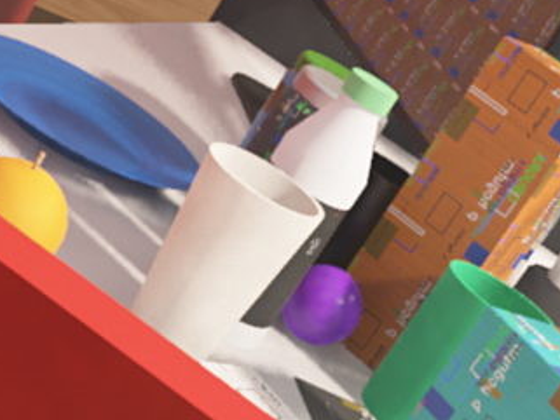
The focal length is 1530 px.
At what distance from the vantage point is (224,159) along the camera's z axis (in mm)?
852

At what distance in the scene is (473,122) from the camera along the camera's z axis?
971mm

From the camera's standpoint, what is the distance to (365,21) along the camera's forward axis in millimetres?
1496

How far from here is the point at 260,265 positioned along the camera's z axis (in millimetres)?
819

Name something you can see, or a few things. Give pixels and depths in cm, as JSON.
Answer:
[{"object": "box", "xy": [480, 187], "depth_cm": 96.8}, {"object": "plate", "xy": [75, 112], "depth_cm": 111.3}]

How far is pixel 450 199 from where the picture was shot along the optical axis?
3.205ft

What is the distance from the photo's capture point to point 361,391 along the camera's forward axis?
37.54 inches

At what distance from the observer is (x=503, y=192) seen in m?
0.961

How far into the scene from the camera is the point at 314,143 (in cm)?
86.8
